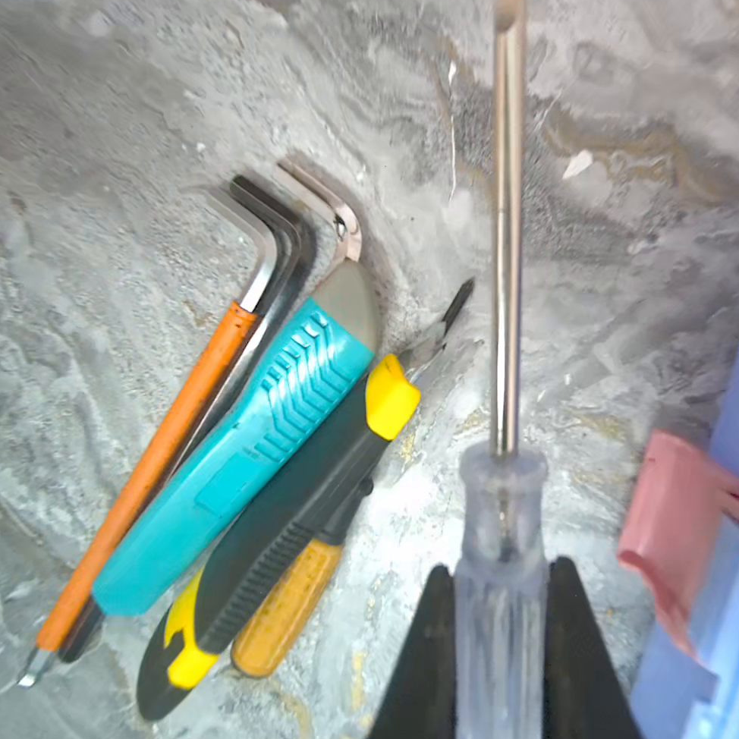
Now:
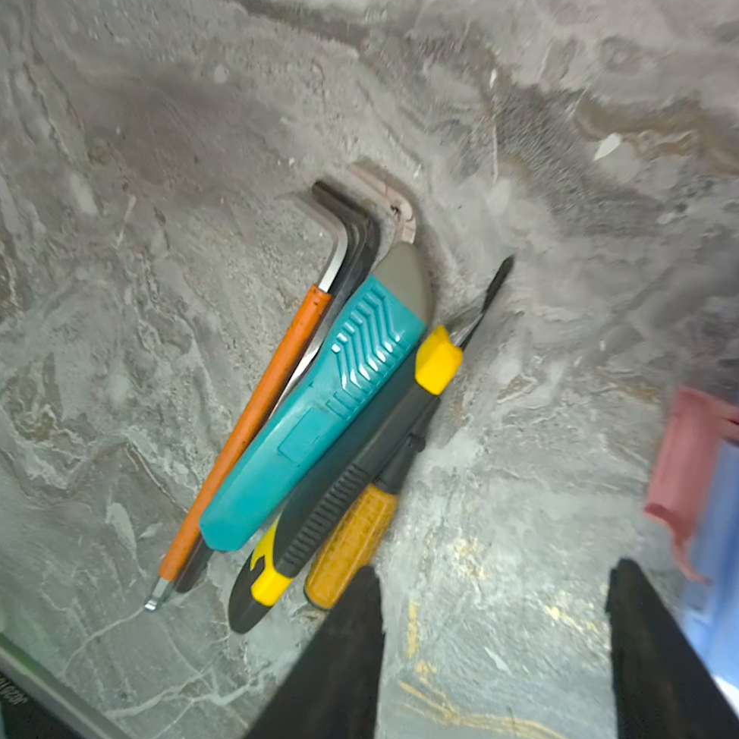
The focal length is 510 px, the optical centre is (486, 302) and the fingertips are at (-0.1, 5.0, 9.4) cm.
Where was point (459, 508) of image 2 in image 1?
[410, 552]
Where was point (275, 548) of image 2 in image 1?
[197, 621]
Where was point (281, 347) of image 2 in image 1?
[194, 373]
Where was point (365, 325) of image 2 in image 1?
[303, 357]
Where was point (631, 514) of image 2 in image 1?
[593, 552]
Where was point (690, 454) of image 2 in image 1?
[665, 502]
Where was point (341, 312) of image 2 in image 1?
[271, 340]
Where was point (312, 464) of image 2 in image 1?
[238, 514]
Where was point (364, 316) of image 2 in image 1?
[302, 348]
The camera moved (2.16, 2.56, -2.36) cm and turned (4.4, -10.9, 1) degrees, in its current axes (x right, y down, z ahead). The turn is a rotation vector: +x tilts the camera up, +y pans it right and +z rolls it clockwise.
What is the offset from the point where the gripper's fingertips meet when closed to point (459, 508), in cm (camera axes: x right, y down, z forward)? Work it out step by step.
Match in image 1: (410, 552)
Lens distortion: small
Corrected for the turn = (410, 552) rotated by (-4.4, 10.9, -1) degrees = (511, 600)
Shift in y = 600 - 508 = 92 px
Pixels from centre = 600 - 302 = 298 px
Depth = (focal length * move down - pixels from centre * move ahead) / shift = (510 * 2.56 - 298 * (-2.36)) / 92 = (1305.6 - (-703.28)) / 92 = 2008.88 / 92 = 21.8 cm
Right of the camera: about -1.1 cm
Down from the camera: about 8.3 cm
Offset = (right, down, depth) - fingertips = (-1.1, 8.3, 21.8) - (-0.1, 5.0, 9.4) = (-1.0, 3.3, 12.4) cm
Between the fingers? no
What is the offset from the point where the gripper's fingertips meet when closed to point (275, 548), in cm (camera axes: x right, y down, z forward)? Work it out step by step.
Match in image 1: (197, 621)
Lens distortion: small
Corrected for the turn = (197, 621) rotated by (-4.4, 10.9, -1) degrees = (309, 652)
Shift in y = 652 - 548 = 104 px
Pixels from centre = 652 - 302 = 350 px
Depth = (focal length * move down - pixels from centre * move ahead) / shift = (510 * 2.56 - 350 * (-2.36)) / 104 = (1305.6 - (-826)) / 104 = 2131.6 / 104 = 20.5 cm
Right of the camera: about -8.5 cm
Down from the camera: about 9.3 cm
Offset = (right, down, depth) - fingertips = (-8.5, 9.3, 20.5) - (-0.1, 5.0, 9.4) = (-8.4, 4.3, 11.1) cm
Between the fingers? no
